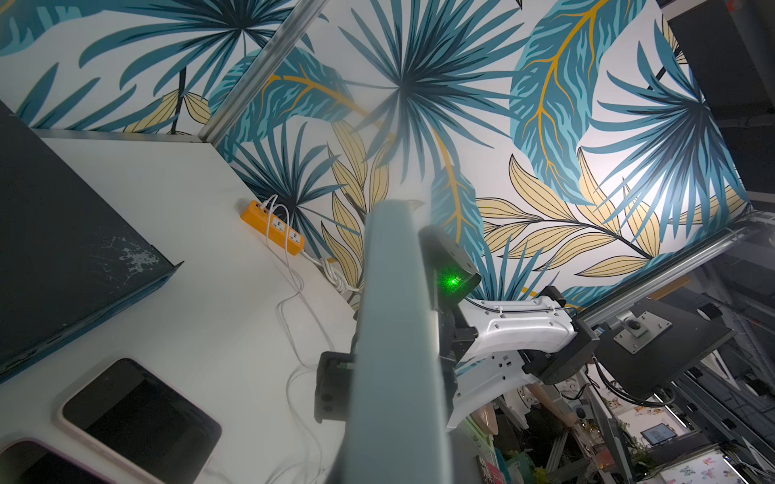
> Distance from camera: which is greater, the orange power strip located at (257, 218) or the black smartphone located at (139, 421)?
the orange power strip
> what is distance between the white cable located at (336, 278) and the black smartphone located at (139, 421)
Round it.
50 cm
